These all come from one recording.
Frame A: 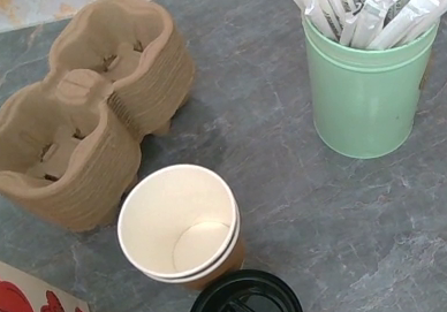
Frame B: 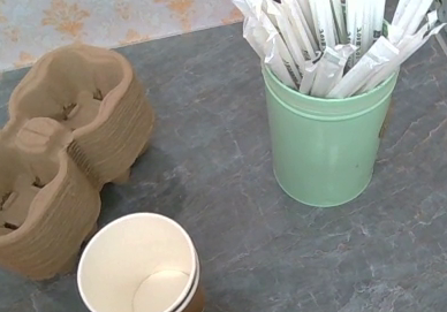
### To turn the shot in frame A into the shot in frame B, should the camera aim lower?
No

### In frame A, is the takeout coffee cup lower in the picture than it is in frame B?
No

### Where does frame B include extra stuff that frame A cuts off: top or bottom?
Top

